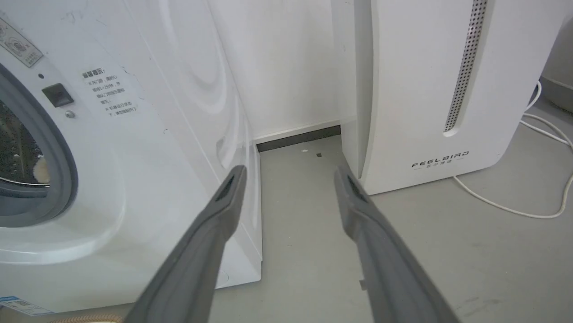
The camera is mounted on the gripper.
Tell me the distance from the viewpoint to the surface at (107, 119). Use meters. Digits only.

0.224

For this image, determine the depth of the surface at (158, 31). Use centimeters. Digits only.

26.5

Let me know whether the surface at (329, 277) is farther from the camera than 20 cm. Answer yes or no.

yes

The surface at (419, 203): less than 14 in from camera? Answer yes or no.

no

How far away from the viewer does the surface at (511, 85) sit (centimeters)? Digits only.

41.7

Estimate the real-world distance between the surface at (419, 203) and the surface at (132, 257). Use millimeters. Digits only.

648

